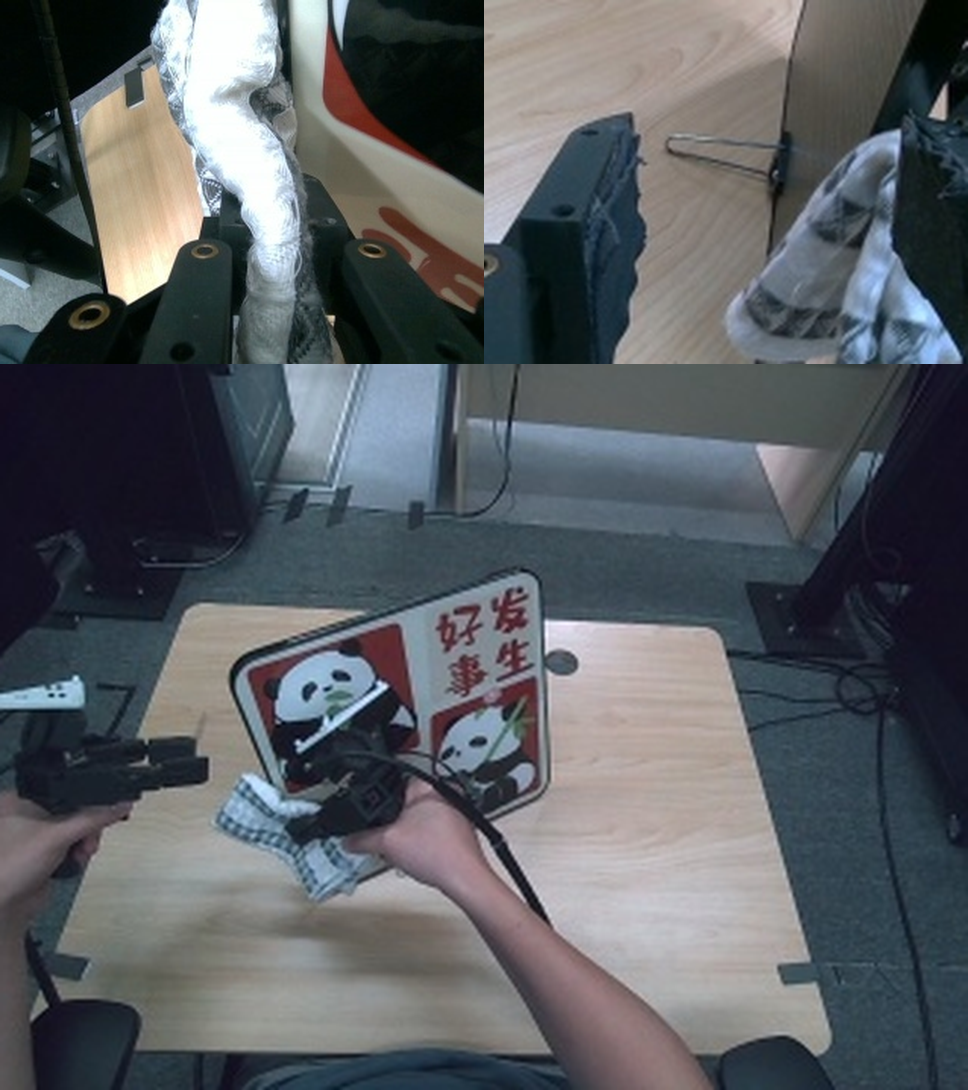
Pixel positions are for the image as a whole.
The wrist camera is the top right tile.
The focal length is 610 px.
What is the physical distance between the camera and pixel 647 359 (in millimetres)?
278

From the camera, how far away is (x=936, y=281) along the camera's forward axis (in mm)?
95

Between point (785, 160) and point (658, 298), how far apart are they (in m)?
0.12

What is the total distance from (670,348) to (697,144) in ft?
0.45

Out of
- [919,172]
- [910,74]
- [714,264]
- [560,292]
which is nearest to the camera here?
[560,292]

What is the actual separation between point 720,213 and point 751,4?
0.771 feet

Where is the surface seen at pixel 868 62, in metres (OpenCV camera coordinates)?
(0.050, -0.042, 0.214)

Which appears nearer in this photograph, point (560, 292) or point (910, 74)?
point (560, 292)

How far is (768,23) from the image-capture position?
50.6 cm

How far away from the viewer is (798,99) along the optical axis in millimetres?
373

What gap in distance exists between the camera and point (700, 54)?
435mm

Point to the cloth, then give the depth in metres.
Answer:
(840, 267), 0.160 metres

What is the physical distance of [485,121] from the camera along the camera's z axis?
1.028 feet

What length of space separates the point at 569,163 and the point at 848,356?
0.09 m

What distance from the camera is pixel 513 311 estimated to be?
0.06m

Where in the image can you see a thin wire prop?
(717, 155)

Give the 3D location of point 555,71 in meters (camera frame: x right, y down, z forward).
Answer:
(-0.102, -0.066, 0.358)

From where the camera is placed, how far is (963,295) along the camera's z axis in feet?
0.28
